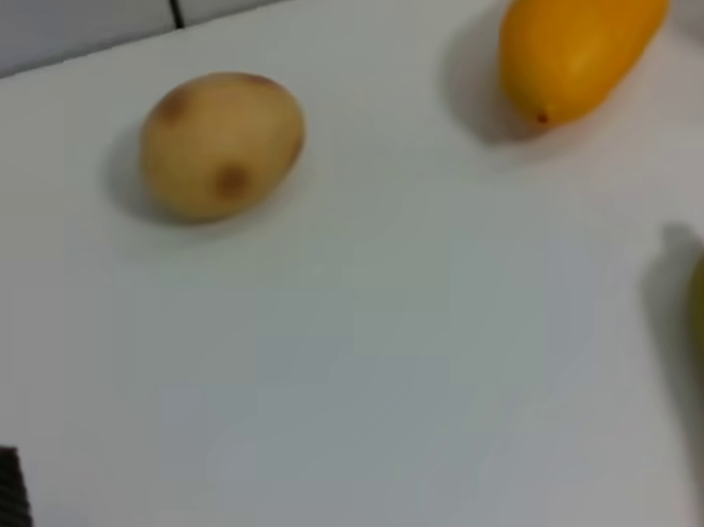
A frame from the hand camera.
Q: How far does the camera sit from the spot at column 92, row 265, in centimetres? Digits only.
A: 38.1
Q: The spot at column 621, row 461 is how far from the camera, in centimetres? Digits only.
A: 33.0
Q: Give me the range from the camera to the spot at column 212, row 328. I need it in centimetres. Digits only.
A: 36.4
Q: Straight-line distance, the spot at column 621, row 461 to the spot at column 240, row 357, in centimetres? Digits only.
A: 14.6
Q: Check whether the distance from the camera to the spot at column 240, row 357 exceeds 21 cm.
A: Yes
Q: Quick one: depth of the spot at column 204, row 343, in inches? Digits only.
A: 14.2
